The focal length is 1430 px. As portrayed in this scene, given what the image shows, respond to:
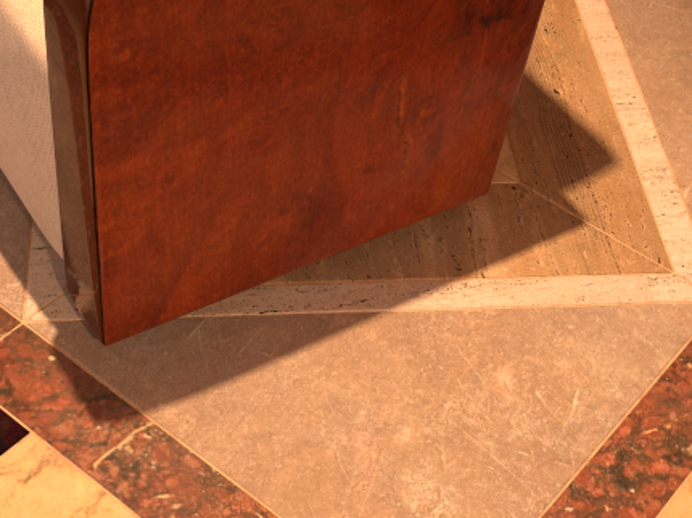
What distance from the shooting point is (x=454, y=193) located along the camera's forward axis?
1711mm

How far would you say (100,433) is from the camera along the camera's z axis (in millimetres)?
1521

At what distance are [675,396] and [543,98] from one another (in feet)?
1.71

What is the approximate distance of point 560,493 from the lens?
1.51 metres

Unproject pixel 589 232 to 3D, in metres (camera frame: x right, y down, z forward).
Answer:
(0.31, -0.03, 1.78)

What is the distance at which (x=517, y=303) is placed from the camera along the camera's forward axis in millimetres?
1690

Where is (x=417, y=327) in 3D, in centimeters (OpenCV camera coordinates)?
(8, 8, 165)

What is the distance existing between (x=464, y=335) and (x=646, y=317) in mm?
224

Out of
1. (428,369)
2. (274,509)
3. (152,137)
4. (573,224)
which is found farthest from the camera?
(573,224)

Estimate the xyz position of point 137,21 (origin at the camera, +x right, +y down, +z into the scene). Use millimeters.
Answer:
(-185, -211, 1260)

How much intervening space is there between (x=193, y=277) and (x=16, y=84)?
0.91 feet

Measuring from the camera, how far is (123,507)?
4.79 ft

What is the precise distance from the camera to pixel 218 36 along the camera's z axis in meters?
1.33

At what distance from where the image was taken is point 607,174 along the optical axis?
1859 mm

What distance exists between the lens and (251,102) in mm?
1410

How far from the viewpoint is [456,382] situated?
1.60 metres

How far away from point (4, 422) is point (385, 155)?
497 millimetres

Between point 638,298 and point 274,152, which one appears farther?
point 638,298

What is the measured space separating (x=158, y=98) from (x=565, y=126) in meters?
0.75

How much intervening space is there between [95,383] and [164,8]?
478mm

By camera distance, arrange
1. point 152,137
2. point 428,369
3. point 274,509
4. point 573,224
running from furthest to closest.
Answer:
point 573,224 → point 428,369 → point 274,509 → point 152,137

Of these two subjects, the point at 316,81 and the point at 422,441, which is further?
the point at 422,441

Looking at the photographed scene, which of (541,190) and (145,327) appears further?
(541,190)
